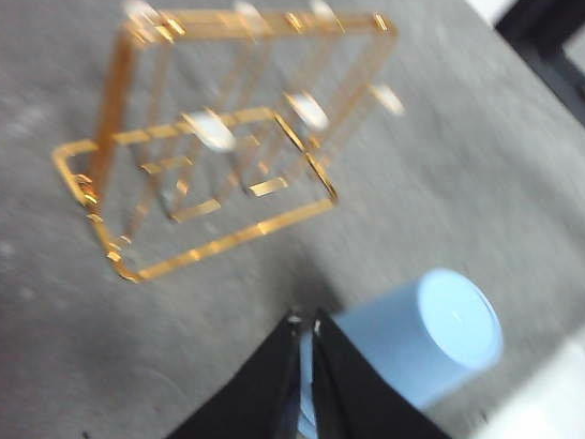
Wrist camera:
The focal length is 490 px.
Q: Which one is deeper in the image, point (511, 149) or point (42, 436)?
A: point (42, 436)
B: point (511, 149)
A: B
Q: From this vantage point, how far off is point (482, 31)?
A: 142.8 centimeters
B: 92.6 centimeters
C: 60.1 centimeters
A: B
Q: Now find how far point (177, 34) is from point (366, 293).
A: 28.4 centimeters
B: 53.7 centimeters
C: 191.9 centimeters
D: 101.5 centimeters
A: A
